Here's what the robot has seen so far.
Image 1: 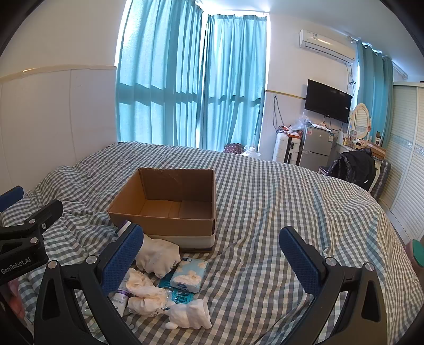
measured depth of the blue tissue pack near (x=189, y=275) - 25 centimeters
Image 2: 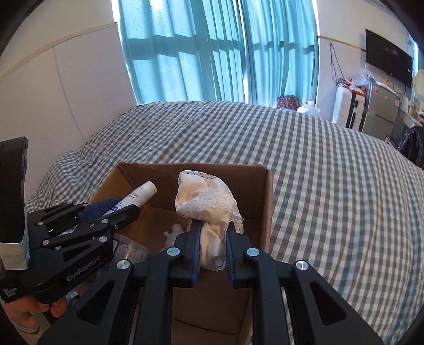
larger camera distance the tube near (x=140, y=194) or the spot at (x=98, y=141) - The spot at (x=98, y=141)
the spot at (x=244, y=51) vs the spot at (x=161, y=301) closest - The spot at (x=161, y=301)
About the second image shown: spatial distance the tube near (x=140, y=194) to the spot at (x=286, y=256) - 20 centimeters
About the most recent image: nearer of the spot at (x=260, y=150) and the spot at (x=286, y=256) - The spot at (x=286, y=256)
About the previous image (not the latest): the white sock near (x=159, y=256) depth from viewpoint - 26 centimeters
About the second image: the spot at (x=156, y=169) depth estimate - 21 centimeters
